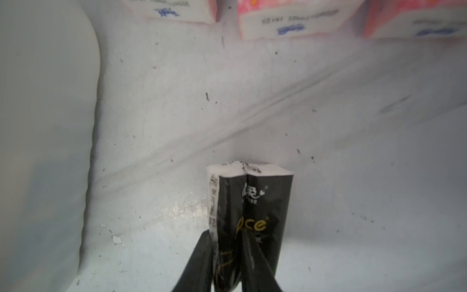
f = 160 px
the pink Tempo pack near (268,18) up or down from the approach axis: Up.
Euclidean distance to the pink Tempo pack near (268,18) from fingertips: 0.109 meters.
